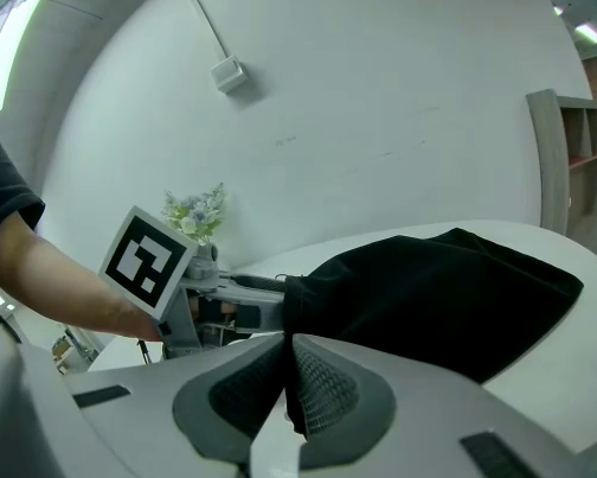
- deeper of the point at (254, 259) and the point at (353, 192): The point at (254, 259)
- the point at (344, 237) depth: 537 mm
- the point at (188, 349) observed depth: 115 mm
- distance from camera to the point at (258, 93): 445 mm
- the point at (203, 85) depth estimate: 446 mm
